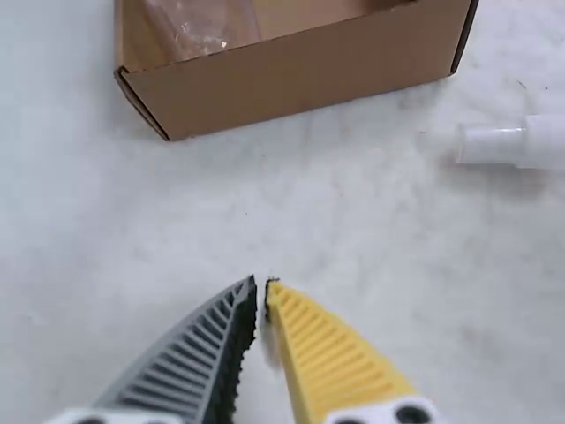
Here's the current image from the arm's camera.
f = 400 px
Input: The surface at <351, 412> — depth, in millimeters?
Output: The depth is 75 mm.
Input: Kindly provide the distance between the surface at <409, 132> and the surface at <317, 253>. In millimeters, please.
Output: approx 77 mm
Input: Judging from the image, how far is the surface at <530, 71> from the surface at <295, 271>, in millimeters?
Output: Straight line: 156 mm.
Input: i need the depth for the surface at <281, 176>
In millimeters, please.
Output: Depth: 200 mm.
